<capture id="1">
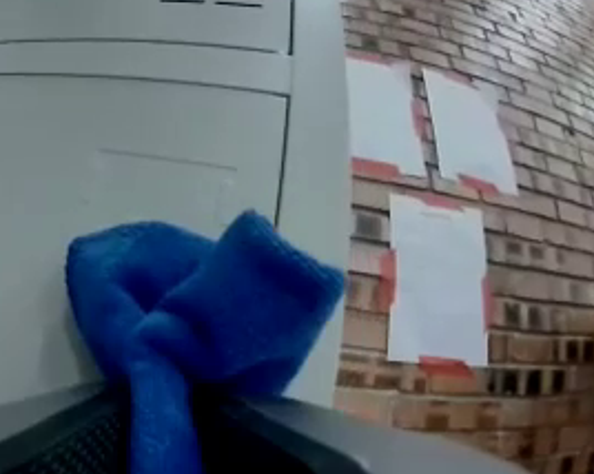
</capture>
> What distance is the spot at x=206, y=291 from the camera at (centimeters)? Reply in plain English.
The range from the camera to the spot at x=206, y=291 is 9.5 centimeters.
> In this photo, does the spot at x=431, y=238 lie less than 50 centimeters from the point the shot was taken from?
No.
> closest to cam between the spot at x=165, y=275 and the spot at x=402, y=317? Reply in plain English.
The nearer to the camera, of the spot at x=165, y=275 and the spot at x=402, y=317, is the spot at x=165, y=275.
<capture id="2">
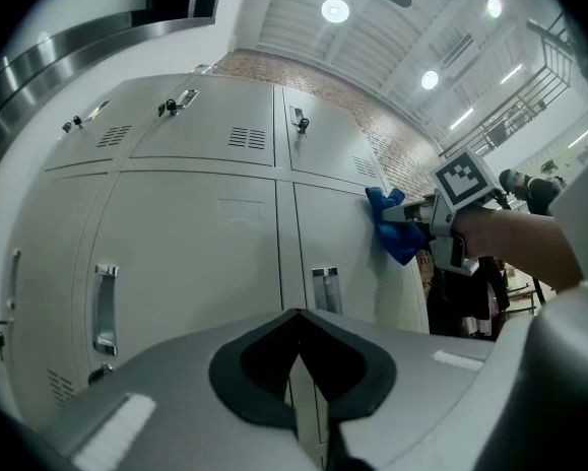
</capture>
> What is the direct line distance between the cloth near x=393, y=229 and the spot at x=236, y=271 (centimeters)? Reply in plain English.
A straight line from the cloth near x=393, y=229 to the spot at x=236, y=271 would be 27.2 centimeters long.
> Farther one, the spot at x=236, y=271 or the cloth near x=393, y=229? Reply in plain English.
When the spot at x=236, y=271 and the cloth near x=393, y=229 are compared by camera distance, the farther is the cloth near x=393, y=229.
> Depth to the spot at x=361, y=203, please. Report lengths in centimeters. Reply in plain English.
From the viewpoint of this photo, the spot at x=361, y=203 is 29.5 centimeters away.
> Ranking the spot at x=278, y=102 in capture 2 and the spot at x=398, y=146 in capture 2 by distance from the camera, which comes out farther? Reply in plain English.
Of the pair the spot at x=278, y=102 in capture 2 and the spot at x=398, y=146 in capture 2, the one farther out is the spot at x=398, y=146 in capture 2.
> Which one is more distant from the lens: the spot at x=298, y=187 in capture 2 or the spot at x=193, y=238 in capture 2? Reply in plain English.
Of the spot at x=298, y=187 in capture 2 and the spot at x=193, y=238 in capture 2, the camera is farther from the spot at x=298, y=187 in capture 2.
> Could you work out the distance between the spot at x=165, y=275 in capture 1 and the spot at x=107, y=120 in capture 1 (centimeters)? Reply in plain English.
The spot at x=107, y=120 in capture 1 lies at a distance from the spot at x=165, y=275 in capture 1 of about 8.9 centimeters.
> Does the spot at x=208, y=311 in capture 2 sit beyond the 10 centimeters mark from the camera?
Yes.
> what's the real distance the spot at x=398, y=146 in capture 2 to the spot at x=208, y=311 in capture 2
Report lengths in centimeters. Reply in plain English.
The direct distance between the spot at x=398, y=146 in capture 2 and the spot at x=208, y=311 in capture 2 works out to 302.5 centimeters.
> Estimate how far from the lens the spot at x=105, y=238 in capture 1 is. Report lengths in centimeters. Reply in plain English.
The range from the camera to the spot at x=105, y=238 in capture 1 is 10.7 centimeters.
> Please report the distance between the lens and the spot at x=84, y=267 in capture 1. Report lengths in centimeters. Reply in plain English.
The camera is separated from the spot at x=84, y=267 in capture 1 by 10.1 centimeters.
